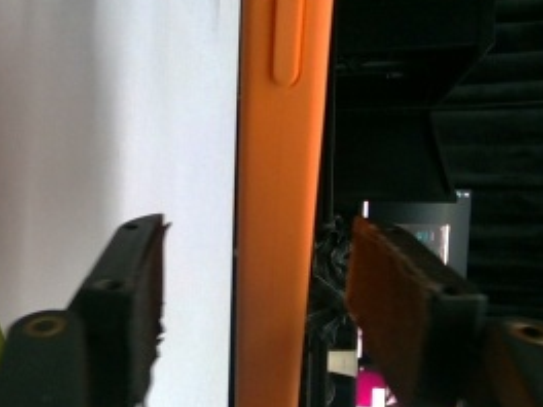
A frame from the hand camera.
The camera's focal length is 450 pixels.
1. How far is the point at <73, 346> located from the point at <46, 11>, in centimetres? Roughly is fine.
15 centimetres.
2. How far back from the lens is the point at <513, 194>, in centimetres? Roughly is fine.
240 centimetres.
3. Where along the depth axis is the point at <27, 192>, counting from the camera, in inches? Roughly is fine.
6 inches.
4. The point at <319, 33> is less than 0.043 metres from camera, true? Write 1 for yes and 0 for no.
0
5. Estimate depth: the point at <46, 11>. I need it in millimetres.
157 millimetres.
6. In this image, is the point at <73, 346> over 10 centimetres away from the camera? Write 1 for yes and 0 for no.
0
